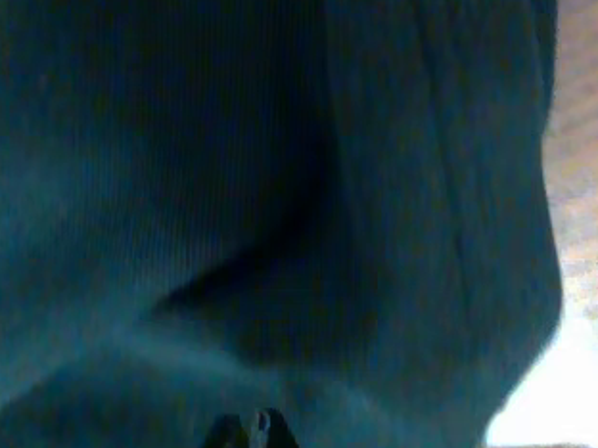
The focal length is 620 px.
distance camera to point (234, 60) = 0.10 meters
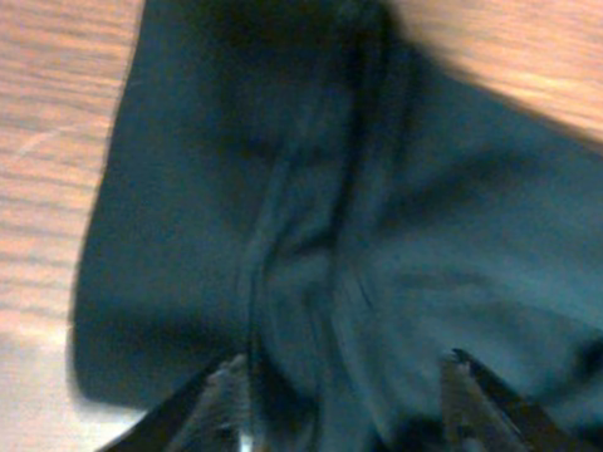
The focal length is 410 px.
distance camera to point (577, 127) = 0.16 meters
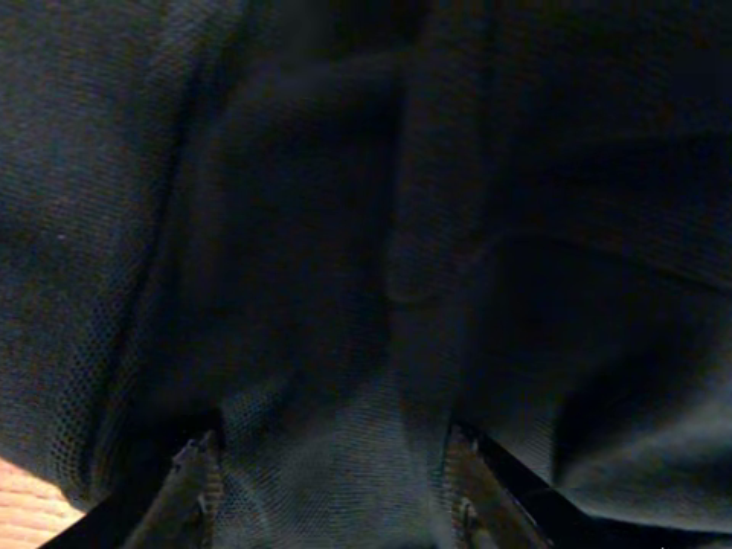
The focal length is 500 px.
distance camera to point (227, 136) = 0.08 meters
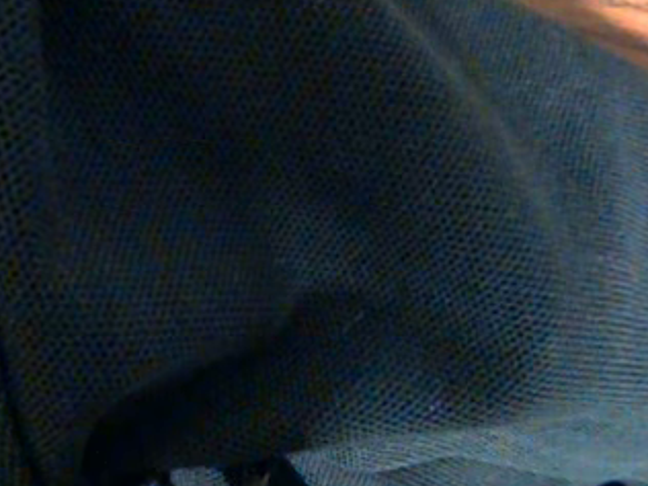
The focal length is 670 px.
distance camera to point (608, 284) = 0.11 meters
